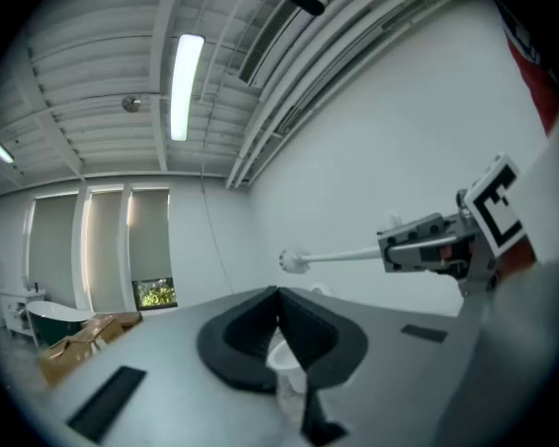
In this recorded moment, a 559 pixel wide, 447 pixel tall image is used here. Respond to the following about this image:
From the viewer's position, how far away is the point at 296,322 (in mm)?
85

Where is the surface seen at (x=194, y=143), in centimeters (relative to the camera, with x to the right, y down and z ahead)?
(-132.7, -126.7, 180.8)

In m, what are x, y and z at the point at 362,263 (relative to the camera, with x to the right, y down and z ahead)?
(0.661, 0.318, 0.998)

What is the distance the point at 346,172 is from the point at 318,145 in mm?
477

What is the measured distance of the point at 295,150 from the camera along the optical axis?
1.653m

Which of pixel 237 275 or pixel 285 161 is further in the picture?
pixel 237 275

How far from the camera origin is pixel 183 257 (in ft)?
6.205

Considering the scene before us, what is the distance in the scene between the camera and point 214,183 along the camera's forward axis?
2576 mm

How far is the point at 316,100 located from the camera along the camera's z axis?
1.243 metres

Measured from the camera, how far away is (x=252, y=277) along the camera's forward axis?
7.918ft

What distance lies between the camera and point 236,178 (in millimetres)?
2624

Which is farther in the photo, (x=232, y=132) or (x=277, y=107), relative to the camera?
(x=232, y=132)

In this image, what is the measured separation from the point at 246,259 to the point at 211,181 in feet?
5.501

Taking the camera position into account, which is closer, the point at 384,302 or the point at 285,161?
the point at 384,302

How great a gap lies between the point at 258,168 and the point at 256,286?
7.235 ft

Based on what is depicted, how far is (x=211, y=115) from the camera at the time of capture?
141.8 centimetres

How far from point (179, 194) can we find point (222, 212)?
0.849 m

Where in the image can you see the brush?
(294, 260)
